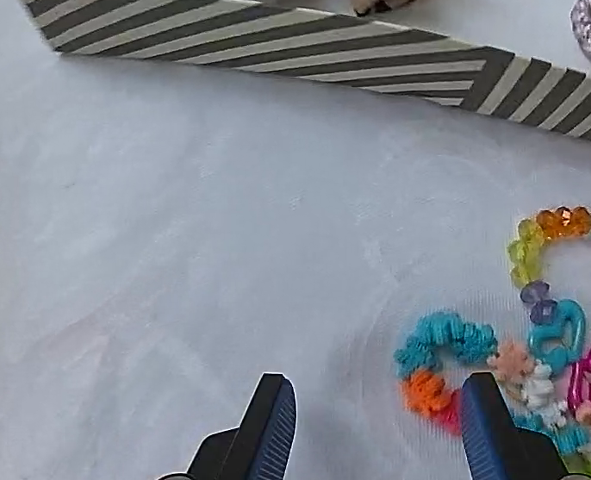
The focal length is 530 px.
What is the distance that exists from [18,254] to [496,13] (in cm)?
18.8

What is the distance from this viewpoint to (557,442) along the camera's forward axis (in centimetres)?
12.7

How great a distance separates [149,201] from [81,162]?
29 millimetres

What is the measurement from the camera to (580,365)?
139mm

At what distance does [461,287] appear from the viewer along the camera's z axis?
14.9cm

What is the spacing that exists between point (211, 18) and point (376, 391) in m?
0.12

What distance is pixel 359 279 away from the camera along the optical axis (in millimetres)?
150

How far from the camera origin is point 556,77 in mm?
131

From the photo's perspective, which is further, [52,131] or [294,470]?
[52,131]

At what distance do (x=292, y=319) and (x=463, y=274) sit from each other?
0.05 metres

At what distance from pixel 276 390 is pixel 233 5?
0.327ft

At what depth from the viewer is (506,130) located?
0.16 metres

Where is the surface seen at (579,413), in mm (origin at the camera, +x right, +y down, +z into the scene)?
(79, 50, 129)

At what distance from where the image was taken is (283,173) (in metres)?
0.16

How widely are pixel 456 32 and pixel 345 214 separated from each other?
0.08 m

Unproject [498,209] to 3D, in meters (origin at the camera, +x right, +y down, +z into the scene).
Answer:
(0.063, -0.010, 0.155)

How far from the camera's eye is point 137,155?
16.1 cm

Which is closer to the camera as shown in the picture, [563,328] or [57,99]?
[563,328]

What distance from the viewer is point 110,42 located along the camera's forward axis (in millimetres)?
161

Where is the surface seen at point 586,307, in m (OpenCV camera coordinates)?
(0.090, 0.021, 0.146)
